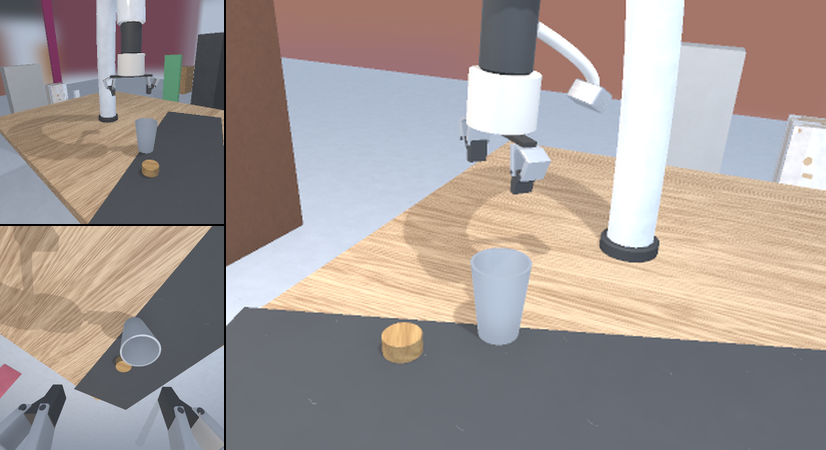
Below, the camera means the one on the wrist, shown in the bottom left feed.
Tell me the distance from the viewpoint to the spot at pixel (98,364). Round it. Answer: It's roughly 34 centimetres from the lens.
The spot at pixel (25,239) — depth? Round it. Answer: 19 centimetres from the camera.
The spot at pixel (223,270) and the spot at pixel (144,429): how much farther off is the second one? Round it. Answer: Depth difference is 173 centimetres.
Can you measure the cup at (138,346) to the cylinder at (122,365)? Round it. Answer: About 9 centimetres, straight-line.
What's the distance between the spot at pixel (144,429) and the spot at pixel (8,251)? Round it. Answer: Straight line: 251 centimetres.
the cup at (138,346) vs the cylinder at (122,365), which is further away Answer: The cylinder sits farther back.
distance camera the spot at pixel (146,292)
Round it. Answer: 23 centimetres from the camera.
